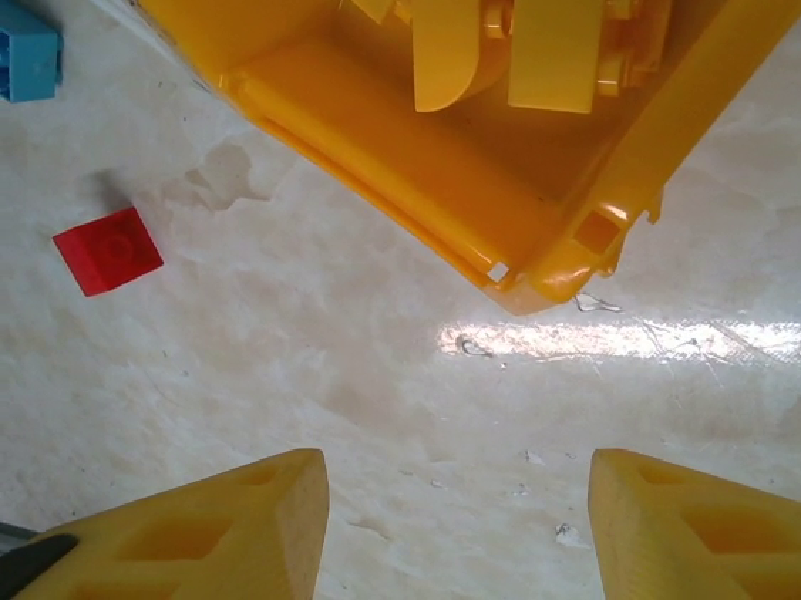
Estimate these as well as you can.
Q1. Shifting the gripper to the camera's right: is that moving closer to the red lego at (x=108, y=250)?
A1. no

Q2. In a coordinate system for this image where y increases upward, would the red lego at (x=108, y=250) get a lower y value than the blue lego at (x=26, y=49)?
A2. yes

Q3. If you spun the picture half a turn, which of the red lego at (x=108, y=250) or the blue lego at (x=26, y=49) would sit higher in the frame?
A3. the red lego

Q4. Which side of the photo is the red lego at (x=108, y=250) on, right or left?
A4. left

